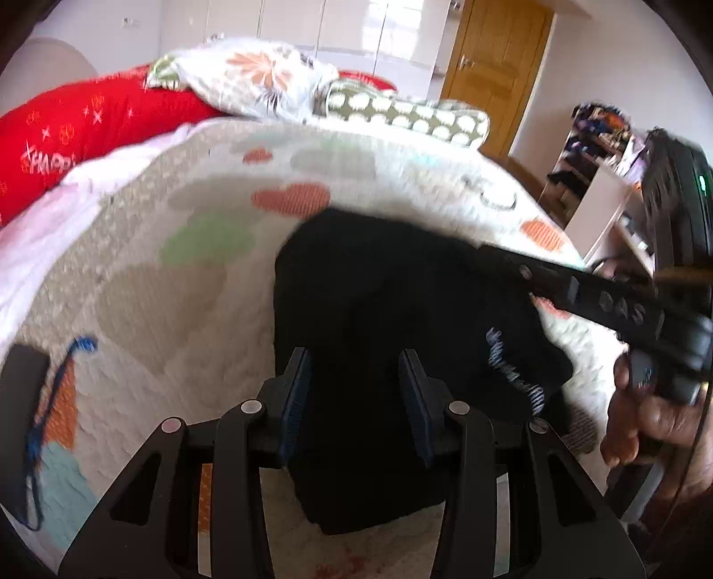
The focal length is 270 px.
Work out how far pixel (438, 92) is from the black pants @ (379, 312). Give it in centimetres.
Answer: about 286.1 cm
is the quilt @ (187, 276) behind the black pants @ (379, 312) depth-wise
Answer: yes
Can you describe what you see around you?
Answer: I'm over a bed with a patterned, quilted cover, and a dark folded garment lies in front of my gripper. Pillows, including a red one and a green one with white dots, are at the far end. Behind the bed are a wooden door and some shelves with items on them.
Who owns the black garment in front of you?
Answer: I can't tell from the photo.
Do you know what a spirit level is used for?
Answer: Checking whether a surface is level or plumb.
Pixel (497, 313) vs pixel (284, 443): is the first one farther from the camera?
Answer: yes
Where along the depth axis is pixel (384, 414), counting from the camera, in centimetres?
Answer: about 12.2 cm
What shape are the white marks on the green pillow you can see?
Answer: Round dots.
